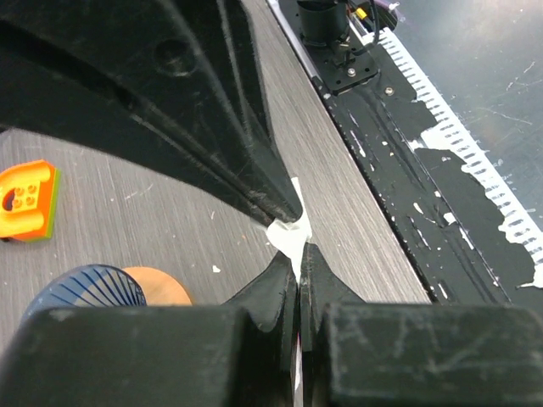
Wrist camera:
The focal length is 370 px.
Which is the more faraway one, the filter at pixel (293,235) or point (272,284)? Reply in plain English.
Of the filter at pixel (293,235) and point (272,284), the one sitting further away is the filter at pixel (293,235).
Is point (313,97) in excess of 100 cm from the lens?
nope
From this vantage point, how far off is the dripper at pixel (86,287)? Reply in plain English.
Looking through the camera, the dripper at pixel (86,287) is about 28.4 cm away.
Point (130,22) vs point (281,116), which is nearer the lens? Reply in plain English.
In the comparison between point (130,22) and point (281,116), the closer to the camera is point (130,22).
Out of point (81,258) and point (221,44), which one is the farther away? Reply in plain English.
Measured from the camera, the farther of point (81,258) and point (221,44) is point (81,258).
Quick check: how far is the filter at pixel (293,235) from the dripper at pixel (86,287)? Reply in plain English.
The distance of the filter at pixel (293,235) from the dripper at pixel (86,287) is about 21.3 cm.
